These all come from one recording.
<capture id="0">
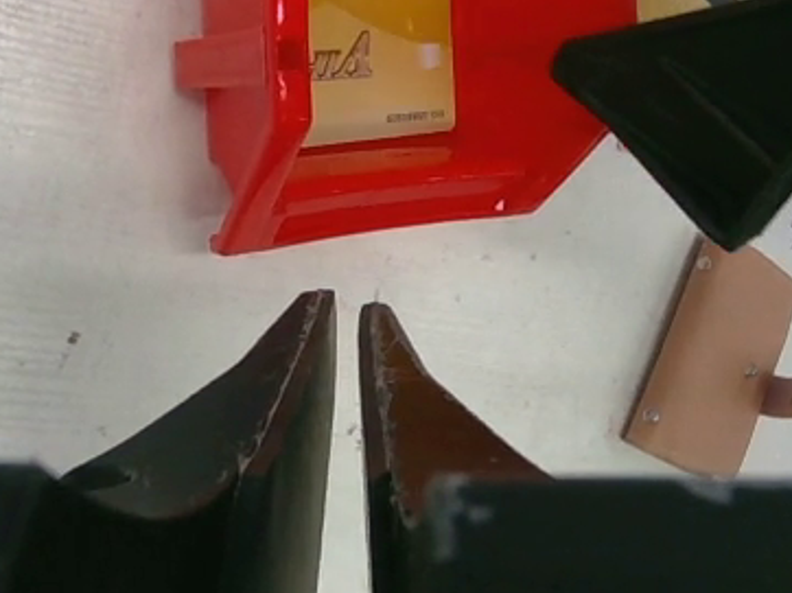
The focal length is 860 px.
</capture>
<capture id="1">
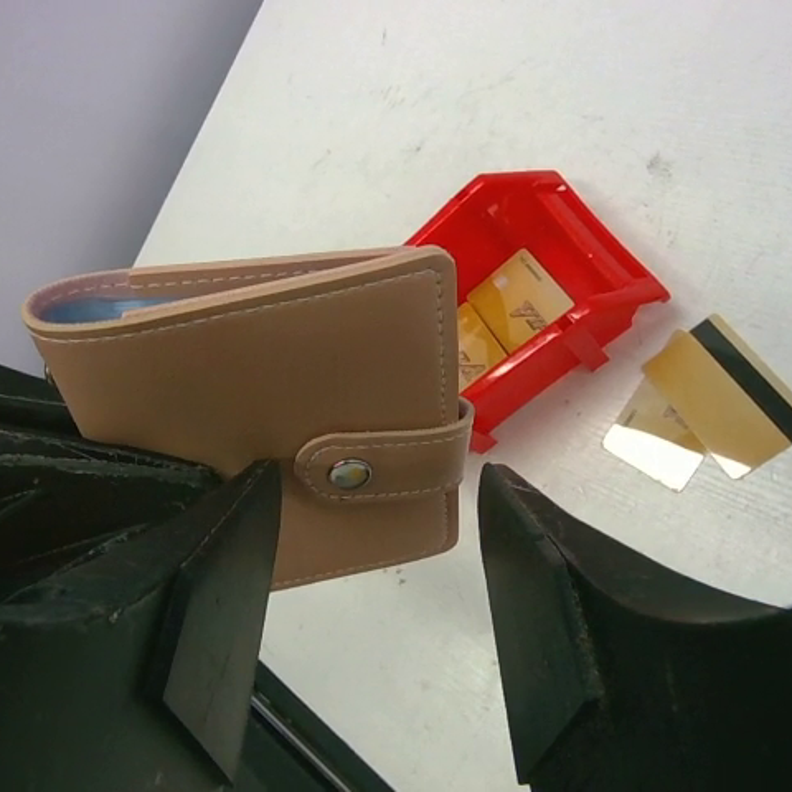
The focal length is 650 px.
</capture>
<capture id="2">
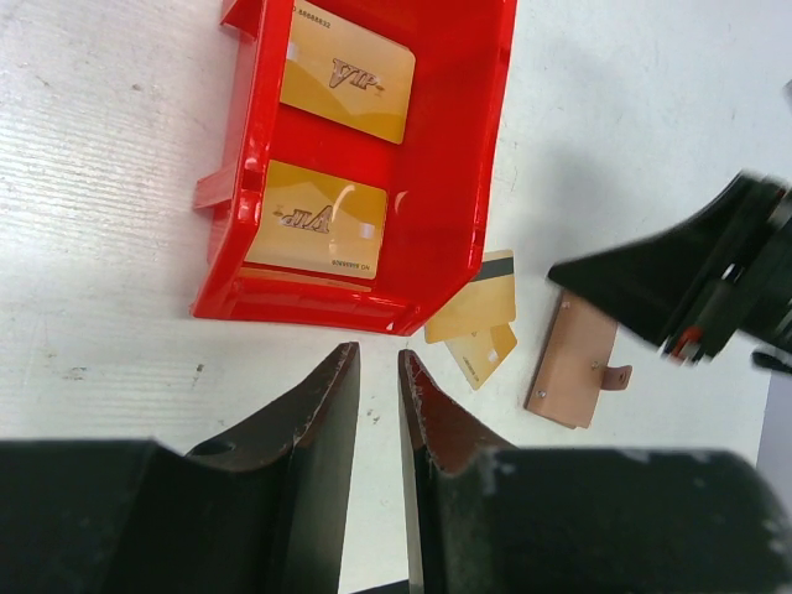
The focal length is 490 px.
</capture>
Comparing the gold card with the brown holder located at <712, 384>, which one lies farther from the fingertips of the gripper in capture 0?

the brown holder

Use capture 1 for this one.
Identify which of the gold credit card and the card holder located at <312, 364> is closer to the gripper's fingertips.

the card holder

